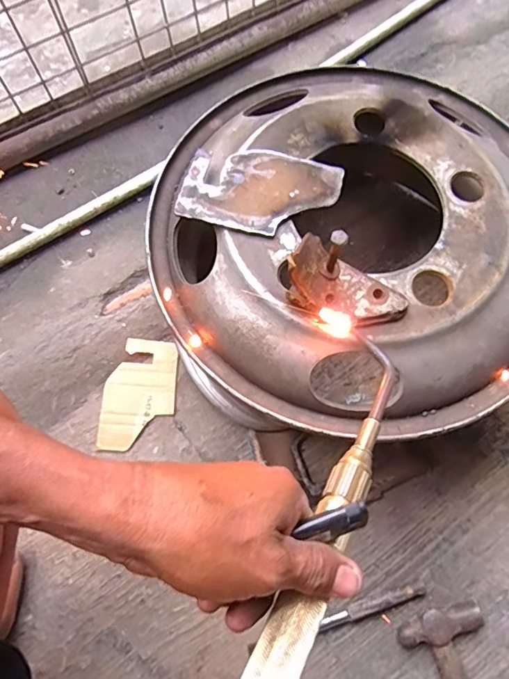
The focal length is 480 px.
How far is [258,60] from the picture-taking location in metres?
0.83

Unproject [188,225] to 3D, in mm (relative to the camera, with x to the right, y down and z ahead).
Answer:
(-77, -133, 557)

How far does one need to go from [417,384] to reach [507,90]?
636 millimetres

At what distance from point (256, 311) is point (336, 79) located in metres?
0.34

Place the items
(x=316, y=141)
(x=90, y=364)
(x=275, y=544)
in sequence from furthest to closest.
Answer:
(x=90, y=364) > (x=316, y=141) > (x=275, y=544)

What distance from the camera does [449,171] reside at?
0.47 meters

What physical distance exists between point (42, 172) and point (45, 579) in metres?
0.59

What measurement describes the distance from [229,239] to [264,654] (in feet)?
1.07

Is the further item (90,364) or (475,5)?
(475,5)

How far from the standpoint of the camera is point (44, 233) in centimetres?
69.9

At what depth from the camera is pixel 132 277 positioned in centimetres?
66.4

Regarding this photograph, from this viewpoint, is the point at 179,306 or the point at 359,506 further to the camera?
the point at 179,306

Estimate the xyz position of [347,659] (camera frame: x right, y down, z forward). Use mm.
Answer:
(100, 344, 512)

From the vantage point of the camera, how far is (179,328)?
45.7cm

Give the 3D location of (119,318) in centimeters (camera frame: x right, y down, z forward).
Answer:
(-18.4, -2.9, 65.0)

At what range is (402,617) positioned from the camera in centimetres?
52.1

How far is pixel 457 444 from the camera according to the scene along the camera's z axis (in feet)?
1.92

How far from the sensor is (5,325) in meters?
0.65

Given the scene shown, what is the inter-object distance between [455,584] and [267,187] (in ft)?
1.56

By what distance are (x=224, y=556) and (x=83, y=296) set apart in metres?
0.52

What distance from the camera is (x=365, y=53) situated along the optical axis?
822mm

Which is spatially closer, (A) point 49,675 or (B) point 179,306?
(B) point 179,306

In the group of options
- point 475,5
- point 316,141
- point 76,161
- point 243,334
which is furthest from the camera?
point 475,5
